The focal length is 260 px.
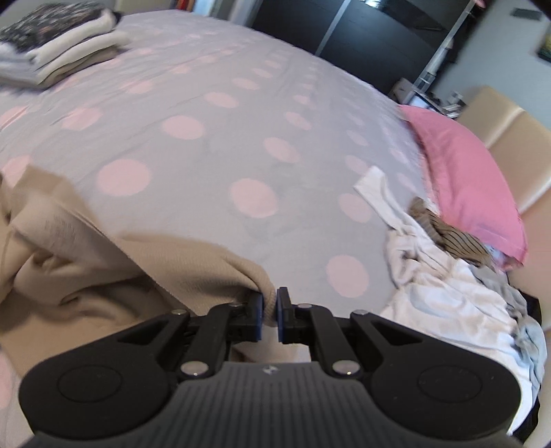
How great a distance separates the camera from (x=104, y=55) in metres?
0.429

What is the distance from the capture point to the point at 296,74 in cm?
79.8

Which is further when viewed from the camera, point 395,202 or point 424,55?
point 424,55

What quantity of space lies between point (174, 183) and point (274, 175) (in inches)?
6.32

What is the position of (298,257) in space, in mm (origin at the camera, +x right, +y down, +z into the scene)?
(34, 32, 329)

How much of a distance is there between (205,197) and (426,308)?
34.9 cm

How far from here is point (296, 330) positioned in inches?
3.56

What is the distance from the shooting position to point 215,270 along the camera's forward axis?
0.131 meters

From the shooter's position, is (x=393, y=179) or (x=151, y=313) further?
(x=393, y=179)

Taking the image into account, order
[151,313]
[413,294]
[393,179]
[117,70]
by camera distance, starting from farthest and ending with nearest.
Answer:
[393,179] > [117,70] > [413,294] > [151,313]

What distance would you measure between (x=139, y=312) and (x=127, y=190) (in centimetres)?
17.3

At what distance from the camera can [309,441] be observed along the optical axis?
35 mm

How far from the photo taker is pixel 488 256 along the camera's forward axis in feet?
1.343

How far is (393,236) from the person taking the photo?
1.407 feet

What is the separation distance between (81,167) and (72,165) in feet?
0.054

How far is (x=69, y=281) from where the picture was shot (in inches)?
5.59

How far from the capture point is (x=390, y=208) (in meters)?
0.487

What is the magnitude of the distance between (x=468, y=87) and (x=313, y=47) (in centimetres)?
137.3

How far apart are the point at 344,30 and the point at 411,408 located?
249.3cm

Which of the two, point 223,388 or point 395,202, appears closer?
point 223,388

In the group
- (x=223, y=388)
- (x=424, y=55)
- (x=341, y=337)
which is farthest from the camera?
(x=424, y=55)

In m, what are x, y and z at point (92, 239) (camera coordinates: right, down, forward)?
(-0.120, 0.005, 0.142)

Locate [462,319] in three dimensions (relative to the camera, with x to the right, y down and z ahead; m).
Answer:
(0.276, 0.127, 0.284)
